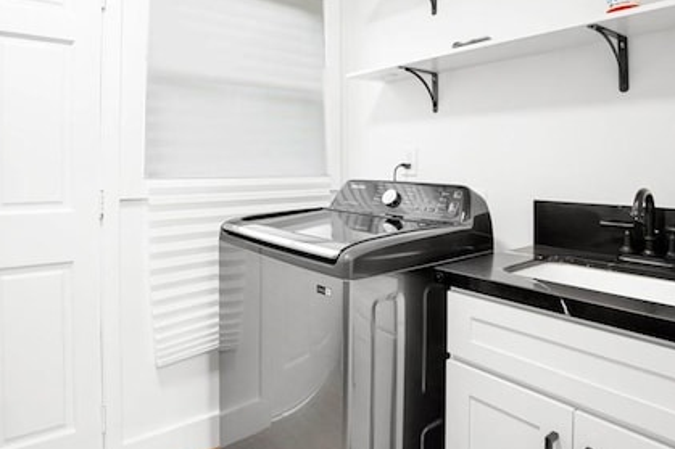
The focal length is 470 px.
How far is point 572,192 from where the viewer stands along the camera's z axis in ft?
5.75

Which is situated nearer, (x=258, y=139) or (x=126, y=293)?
(x=126, y=293)

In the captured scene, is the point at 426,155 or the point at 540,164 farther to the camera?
the point at 426,155

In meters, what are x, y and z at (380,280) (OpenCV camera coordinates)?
(0.11, 0.15, 1.35)

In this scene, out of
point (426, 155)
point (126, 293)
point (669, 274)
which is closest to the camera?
point (669, 274)

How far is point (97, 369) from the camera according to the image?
1741 millimetres

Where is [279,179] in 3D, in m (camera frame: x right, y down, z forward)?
(-0.29, -0.22, 2.22)

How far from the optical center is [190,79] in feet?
6.32

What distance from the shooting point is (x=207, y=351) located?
2.04m

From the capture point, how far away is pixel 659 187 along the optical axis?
5.20ft

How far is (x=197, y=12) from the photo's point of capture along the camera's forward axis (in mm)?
1918

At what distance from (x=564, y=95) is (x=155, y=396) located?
1.93 metres

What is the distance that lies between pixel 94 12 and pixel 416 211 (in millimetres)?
1437

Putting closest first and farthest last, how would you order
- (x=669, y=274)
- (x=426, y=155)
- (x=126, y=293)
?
(x=669, y=274)
(x=126, y=293)
(x=426, y=155)

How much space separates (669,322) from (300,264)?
33.1 inches

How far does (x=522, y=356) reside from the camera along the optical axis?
1.27 meters

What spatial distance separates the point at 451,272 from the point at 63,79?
1476 millimetres

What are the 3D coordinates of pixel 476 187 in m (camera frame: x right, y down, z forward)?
(0.55, -0.16, 2.01)

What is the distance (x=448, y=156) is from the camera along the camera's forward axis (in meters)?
2.11

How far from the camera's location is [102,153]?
1.67 metres

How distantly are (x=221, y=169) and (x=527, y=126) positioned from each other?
1.24 metres

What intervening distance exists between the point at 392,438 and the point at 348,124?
1.57 m

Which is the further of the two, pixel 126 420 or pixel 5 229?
pixel 126 420
